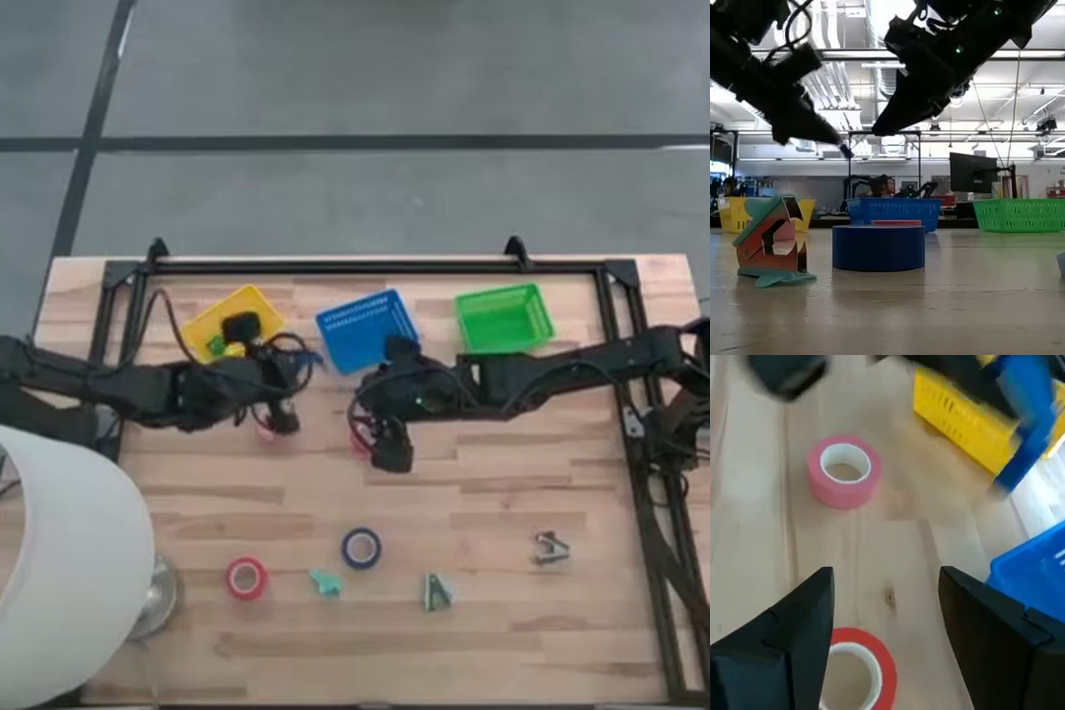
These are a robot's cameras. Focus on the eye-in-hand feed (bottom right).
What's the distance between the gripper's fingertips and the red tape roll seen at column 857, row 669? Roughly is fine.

13 centimeters

